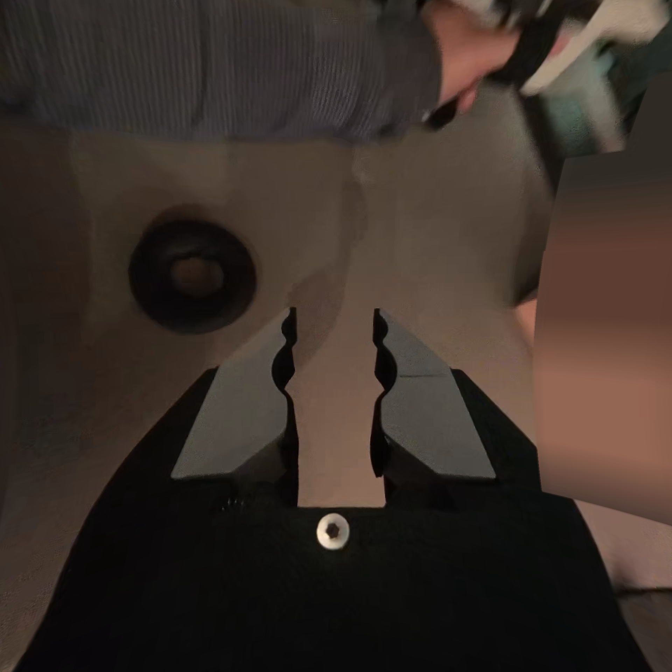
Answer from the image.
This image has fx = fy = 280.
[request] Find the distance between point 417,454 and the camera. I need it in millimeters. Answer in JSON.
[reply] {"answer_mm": 67}
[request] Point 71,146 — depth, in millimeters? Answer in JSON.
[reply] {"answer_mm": 183}
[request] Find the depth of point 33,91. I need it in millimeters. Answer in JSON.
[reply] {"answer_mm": 158}
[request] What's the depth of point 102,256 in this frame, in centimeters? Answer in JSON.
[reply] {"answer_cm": 18.3}
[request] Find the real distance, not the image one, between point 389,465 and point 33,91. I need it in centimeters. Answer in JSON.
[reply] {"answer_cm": 26.4}
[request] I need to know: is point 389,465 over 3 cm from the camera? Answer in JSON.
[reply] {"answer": true}
